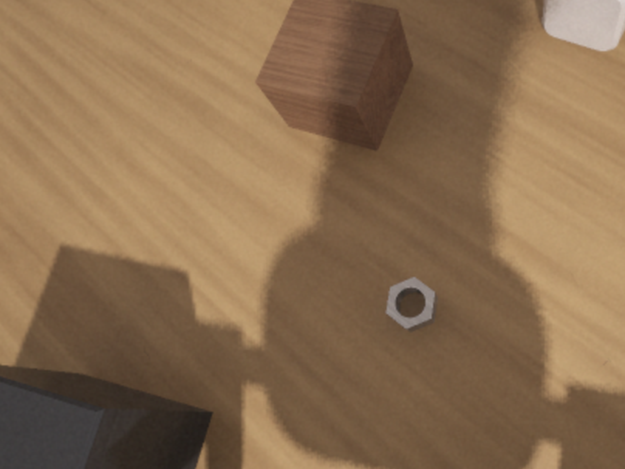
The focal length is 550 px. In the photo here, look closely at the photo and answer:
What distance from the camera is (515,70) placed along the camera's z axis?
0.211m

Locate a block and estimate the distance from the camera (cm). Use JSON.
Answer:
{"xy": [338, 68], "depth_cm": 19.9}

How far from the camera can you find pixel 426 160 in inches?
8.34

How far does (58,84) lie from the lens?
28.9cm

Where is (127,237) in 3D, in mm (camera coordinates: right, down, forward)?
(-76, 2, 247)

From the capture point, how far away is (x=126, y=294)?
0.781 feet

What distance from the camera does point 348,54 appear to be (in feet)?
0.654

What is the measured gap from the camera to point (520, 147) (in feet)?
0.658

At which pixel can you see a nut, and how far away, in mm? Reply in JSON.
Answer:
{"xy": [398, 297], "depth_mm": 192}

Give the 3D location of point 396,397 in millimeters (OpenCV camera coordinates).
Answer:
(30, 56, 187)

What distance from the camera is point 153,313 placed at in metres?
0.231

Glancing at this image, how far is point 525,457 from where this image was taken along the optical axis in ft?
0.547
